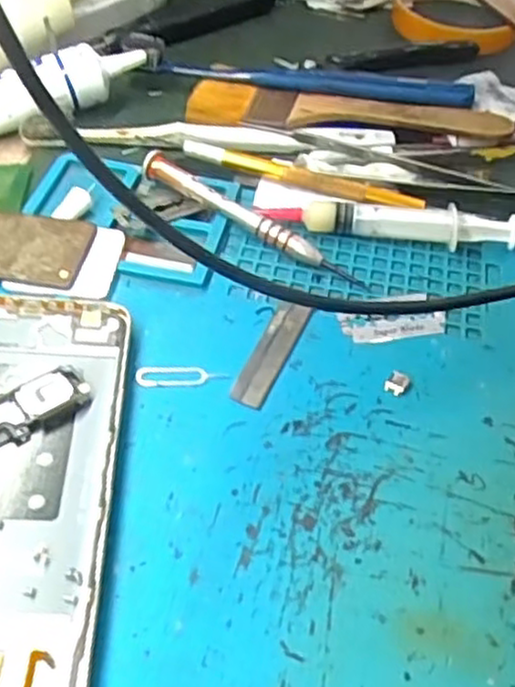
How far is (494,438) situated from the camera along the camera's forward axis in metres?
0.26

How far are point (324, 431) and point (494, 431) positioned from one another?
0.06 m

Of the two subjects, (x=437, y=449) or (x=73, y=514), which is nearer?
(x=73, y=514)

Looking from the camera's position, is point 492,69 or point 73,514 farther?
point 492,69

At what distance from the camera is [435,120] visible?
36.5 cm

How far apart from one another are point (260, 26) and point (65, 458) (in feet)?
1.09

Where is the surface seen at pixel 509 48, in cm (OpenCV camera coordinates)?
(15.0, -17.6, 42.6)

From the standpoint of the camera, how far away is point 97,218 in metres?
0.33

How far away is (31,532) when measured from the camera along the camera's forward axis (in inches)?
8.75

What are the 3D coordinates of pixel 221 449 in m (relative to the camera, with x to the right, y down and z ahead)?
(-0.012, 0.036, 0.248)

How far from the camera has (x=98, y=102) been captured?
14.51 inches

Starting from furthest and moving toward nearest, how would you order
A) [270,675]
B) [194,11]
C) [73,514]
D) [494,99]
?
[194,11], [494,99], [73,514], [270,675]

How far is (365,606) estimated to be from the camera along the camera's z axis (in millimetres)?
215

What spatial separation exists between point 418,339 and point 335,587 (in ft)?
0.35

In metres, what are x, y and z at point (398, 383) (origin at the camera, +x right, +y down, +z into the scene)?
(0.051, 0.014, 0.265)

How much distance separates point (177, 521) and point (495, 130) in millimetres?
253

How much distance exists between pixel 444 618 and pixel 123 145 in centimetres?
26.0

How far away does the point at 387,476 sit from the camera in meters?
0.24

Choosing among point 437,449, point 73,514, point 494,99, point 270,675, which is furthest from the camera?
point 494,99

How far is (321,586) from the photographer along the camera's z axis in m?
0.22

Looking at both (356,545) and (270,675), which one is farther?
(356,545)

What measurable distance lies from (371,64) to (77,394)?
0.907ft

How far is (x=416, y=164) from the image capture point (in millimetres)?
345
